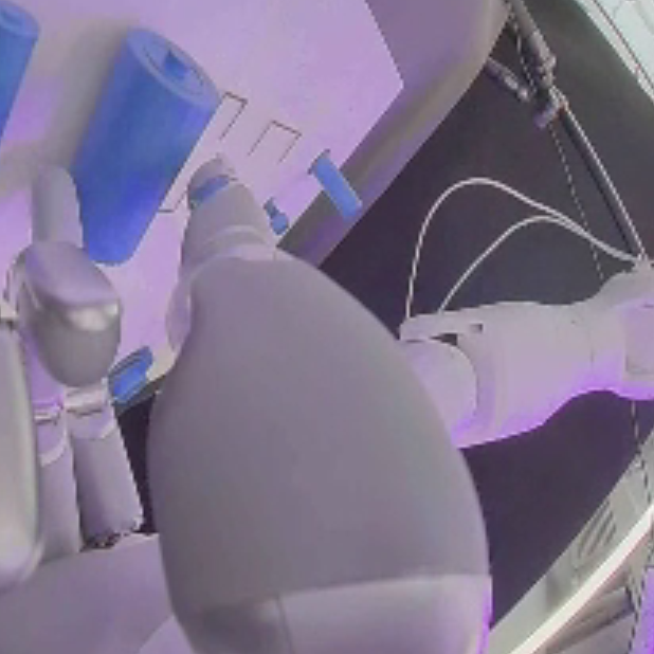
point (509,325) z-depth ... 462 mm
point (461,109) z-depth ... 763 mm
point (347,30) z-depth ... 220 mm
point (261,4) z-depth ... 148 mm
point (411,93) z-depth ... 425 mm
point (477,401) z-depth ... 446 mm
